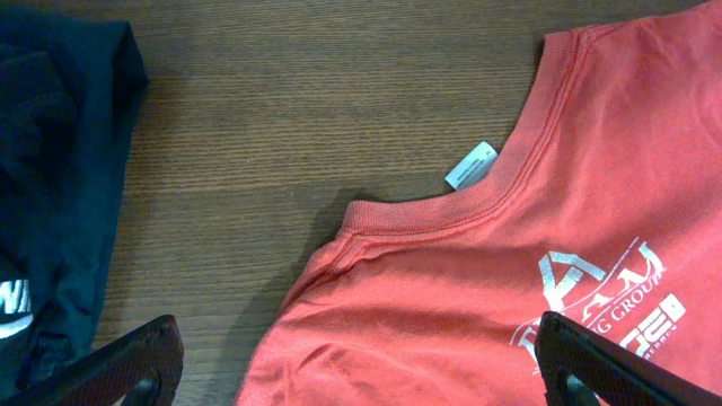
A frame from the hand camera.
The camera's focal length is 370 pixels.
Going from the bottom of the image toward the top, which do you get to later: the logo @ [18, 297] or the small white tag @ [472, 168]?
The small white tag.
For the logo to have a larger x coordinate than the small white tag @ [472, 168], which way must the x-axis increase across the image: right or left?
Left.
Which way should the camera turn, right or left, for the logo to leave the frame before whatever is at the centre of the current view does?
Right.
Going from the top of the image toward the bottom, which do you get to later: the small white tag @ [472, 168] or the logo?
The logo.
